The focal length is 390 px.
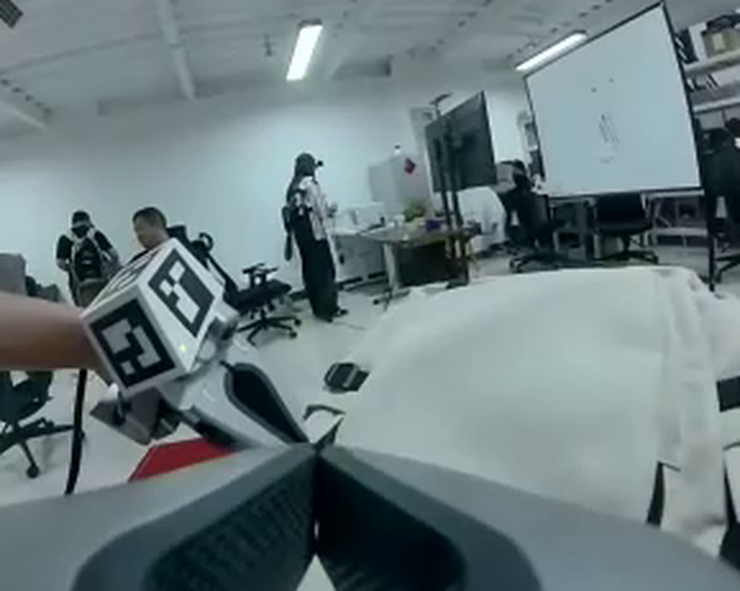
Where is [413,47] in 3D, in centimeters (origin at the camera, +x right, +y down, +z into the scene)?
(61.3, -309.8, 429.2)

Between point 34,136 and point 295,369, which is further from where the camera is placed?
point 34,136

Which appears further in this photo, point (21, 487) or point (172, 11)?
point (172, 11)

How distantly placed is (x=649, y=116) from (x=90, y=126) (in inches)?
202.95

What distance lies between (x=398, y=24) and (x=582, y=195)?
9.140ft

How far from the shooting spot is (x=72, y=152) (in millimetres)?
3514

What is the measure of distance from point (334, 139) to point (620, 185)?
3.304 meters

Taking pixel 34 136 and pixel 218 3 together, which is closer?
pixel 218 3

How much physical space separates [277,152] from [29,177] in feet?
10.036

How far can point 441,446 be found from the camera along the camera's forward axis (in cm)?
28.7

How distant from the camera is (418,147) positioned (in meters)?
4.687

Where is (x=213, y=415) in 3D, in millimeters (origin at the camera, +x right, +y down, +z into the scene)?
(-110, 88, 258)

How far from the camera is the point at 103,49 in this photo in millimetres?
2558

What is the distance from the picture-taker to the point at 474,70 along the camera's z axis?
4.762 m

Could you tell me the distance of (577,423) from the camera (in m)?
0.253

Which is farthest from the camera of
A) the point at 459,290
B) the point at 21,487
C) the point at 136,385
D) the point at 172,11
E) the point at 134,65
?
the point at 134,65

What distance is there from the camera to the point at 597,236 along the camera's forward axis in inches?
142.66

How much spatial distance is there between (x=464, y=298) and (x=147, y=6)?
11.084ft

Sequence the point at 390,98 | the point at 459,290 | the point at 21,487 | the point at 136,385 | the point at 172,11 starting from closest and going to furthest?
the point at 136,385
the point at 459,290
the point at 21,487
the point at 172,11
the point at 390,98

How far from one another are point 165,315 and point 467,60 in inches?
225.64

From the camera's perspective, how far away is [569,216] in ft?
15.350

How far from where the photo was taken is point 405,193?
4.307 meters

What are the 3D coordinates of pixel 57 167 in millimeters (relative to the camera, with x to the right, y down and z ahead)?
(-3618, -1445, 3476)
